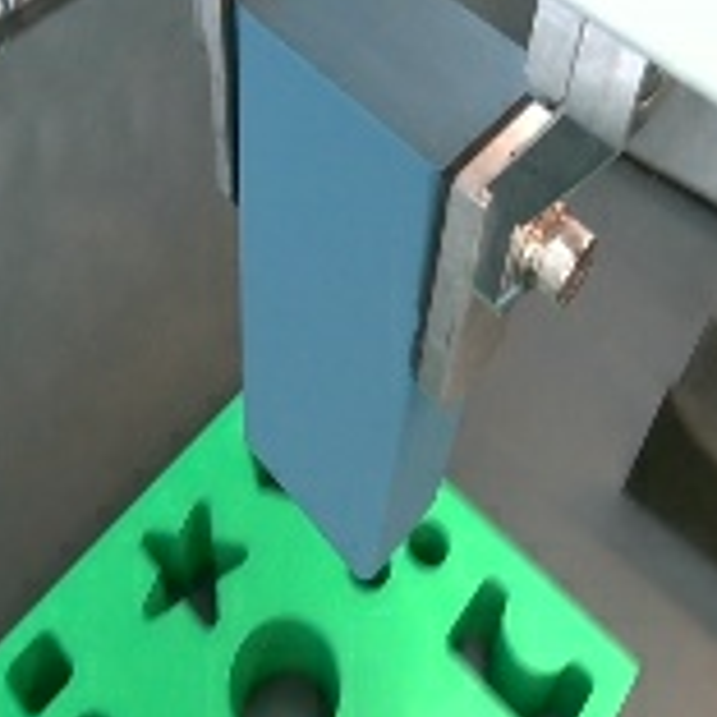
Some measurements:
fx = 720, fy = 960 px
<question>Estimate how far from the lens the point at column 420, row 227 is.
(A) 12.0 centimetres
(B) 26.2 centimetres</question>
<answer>A</answer>
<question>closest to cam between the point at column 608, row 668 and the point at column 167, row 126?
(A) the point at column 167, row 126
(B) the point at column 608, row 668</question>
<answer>B</answer>
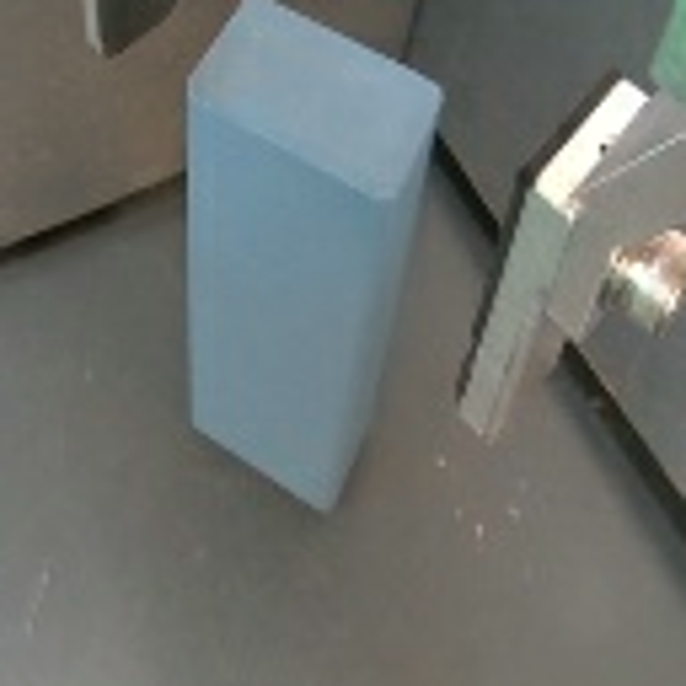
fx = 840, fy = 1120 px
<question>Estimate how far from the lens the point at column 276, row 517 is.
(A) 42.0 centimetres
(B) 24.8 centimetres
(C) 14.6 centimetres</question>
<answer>B</answer>
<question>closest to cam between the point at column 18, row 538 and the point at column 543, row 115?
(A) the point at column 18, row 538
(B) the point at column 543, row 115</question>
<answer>A</answer>
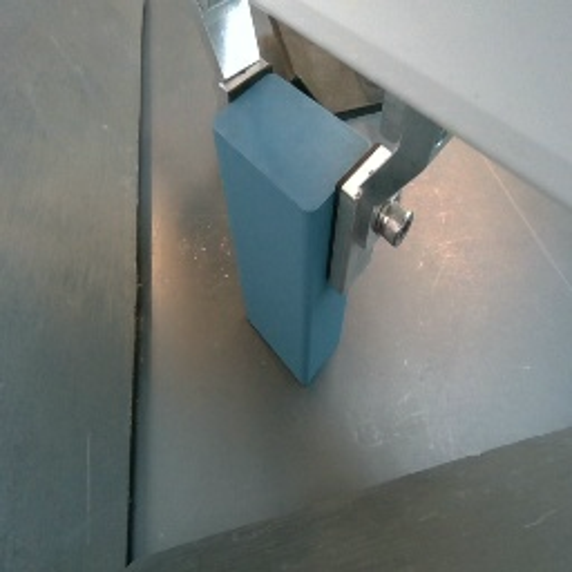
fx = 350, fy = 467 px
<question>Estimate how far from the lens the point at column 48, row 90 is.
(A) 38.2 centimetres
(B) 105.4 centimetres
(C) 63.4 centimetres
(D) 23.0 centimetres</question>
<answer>D</answer>
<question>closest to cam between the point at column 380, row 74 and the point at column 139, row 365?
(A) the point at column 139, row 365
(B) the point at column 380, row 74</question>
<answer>B</answer>
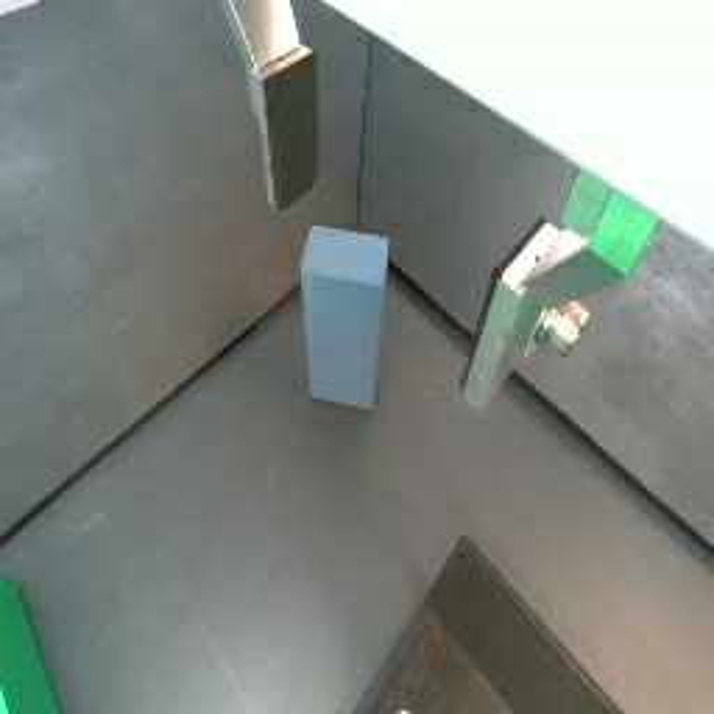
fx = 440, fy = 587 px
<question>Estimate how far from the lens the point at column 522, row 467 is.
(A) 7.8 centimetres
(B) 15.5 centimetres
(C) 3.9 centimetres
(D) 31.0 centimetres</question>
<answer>D</answer>
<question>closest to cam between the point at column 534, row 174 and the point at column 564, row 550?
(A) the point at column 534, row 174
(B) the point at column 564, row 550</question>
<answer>B</answer>
